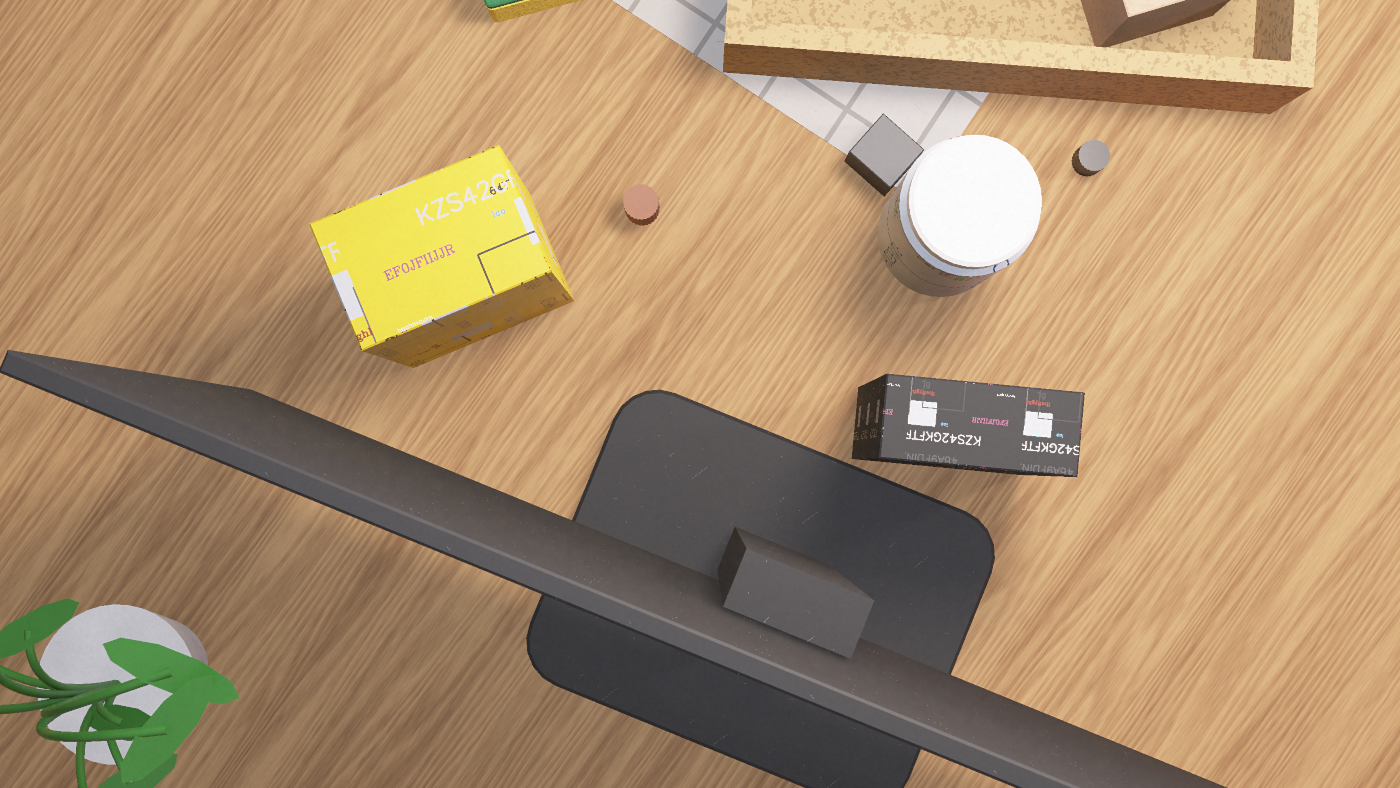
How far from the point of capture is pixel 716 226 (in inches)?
41.99

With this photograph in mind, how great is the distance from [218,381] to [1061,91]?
48.2 cm

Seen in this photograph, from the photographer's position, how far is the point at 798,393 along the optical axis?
1.063m

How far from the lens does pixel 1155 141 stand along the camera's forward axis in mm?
1068

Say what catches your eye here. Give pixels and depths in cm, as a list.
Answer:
- block (883, 155): 103.2 cm
- box (442, 261): 90.0 cm

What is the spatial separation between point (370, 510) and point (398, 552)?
429mm

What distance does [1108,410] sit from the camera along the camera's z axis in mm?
1063

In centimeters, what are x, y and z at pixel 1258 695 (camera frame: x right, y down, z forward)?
(30.2, 16.3, 105.7)

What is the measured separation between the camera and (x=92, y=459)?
1062 millimetres

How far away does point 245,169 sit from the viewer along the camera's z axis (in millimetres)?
1068

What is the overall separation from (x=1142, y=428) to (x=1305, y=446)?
8.9 cm

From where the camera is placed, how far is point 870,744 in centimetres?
104.7

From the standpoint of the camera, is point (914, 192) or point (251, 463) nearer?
point (251, 463)

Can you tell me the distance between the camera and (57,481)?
1.062m

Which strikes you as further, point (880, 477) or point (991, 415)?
point (880, 477)

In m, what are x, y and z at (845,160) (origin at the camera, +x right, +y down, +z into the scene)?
(0.079, -0.127, 1.060)

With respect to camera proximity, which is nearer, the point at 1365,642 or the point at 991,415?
the point at 991,415

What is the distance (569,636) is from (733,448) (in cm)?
13.4
